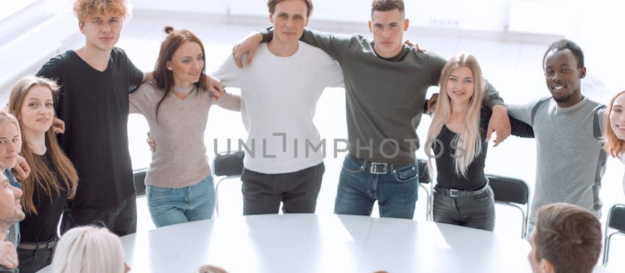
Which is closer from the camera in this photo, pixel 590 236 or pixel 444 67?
pixel 590 236

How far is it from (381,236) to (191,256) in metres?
0.83

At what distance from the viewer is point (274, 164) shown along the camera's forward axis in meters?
4.12

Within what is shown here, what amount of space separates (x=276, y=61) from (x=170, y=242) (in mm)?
1039

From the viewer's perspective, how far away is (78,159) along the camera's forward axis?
3786 mm

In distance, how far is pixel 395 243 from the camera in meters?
3.63

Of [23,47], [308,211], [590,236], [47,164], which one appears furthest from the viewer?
[23,47]

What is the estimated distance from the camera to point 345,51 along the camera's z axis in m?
4.15

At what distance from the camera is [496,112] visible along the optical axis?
12.9 feet

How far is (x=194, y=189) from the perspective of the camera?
405cm

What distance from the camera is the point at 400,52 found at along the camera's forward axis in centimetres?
408

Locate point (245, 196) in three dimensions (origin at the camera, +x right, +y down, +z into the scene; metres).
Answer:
(-0.34, 0.30, 4.27)

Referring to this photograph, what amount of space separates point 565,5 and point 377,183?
19.4 feet

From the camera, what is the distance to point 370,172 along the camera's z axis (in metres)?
4.09

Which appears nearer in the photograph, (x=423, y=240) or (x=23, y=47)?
(x=423, y=240)

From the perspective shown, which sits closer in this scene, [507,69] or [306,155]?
[306,155]

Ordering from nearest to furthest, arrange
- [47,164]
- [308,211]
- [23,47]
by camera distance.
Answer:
[47,164] → [308,211] → [23,47]

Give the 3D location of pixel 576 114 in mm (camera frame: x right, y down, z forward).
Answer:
(1199, -100, 3819)

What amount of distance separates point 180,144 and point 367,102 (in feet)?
2.99

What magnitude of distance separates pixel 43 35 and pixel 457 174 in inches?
216

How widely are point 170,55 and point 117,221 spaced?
0.81 meters

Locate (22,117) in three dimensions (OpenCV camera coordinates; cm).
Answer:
(-118, -8, 349)

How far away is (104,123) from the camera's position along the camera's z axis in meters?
3.82
